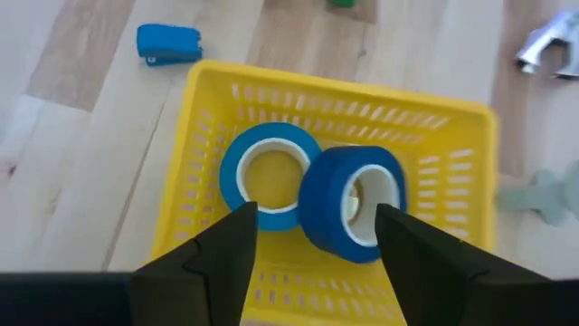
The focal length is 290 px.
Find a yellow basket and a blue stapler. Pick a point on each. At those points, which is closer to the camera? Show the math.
Yellow basket: at (226, 100), depth ≈ 15.7 cm
Blue stapler: at (167, 44), depth ≈ 18.2 cm
Comparison: 15.7 < 18.2
Closer: yellow basket
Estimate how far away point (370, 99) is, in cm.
14.7
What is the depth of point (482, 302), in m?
0.055
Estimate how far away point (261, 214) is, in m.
0.160
